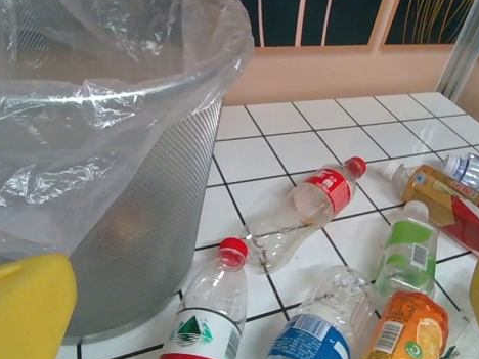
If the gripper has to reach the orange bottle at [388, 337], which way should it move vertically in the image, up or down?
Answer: down
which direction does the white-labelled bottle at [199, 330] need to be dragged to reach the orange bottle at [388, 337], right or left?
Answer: right
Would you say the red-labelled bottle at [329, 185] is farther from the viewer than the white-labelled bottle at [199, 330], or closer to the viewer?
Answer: farther
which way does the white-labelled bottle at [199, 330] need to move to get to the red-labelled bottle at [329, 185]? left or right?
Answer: right
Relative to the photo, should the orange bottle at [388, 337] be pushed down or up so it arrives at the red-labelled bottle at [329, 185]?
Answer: up
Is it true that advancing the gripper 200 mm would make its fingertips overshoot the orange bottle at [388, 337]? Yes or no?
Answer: yes
